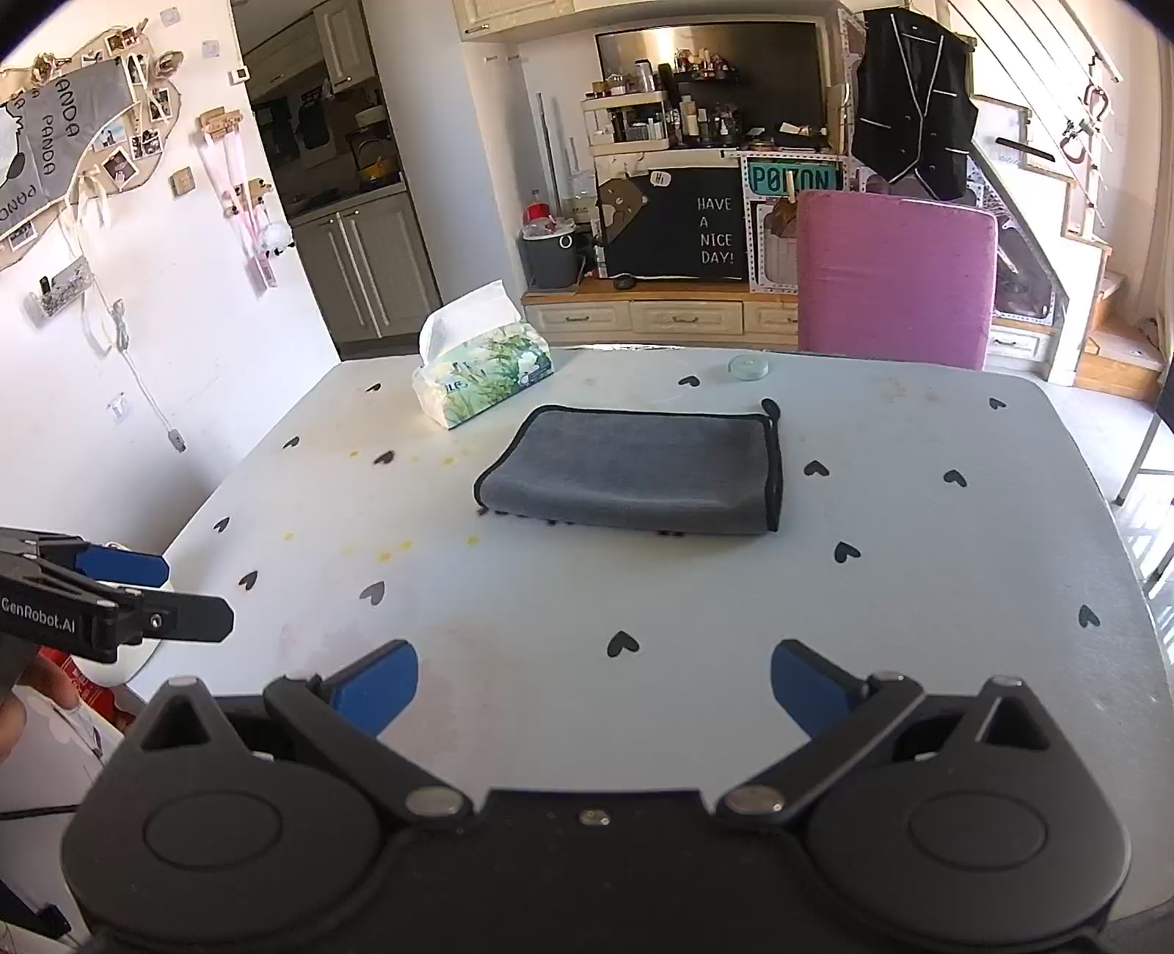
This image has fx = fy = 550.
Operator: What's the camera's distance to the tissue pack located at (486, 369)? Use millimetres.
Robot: Roughly 675 mm.
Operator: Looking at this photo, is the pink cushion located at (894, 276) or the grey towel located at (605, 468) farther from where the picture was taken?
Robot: The pink cushion.
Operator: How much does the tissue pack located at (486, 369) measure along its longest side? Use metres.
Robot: Roughly 0.184 m.
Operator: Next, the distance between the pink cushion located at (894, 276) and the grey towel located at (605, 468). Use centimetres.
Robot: Roughly 161.1 cm.
